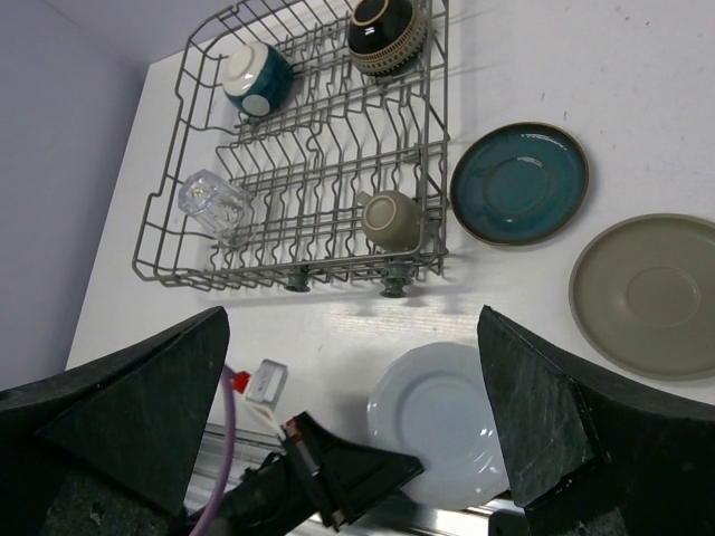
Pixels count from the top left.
With the gripper at the image centre, which of its sides is less likely to bump the teal plate near column 520, row 181, left or right?
Left
To move the teal plate near column 520, row 181 away from the middle of the image, do I slide it left or right?
Right
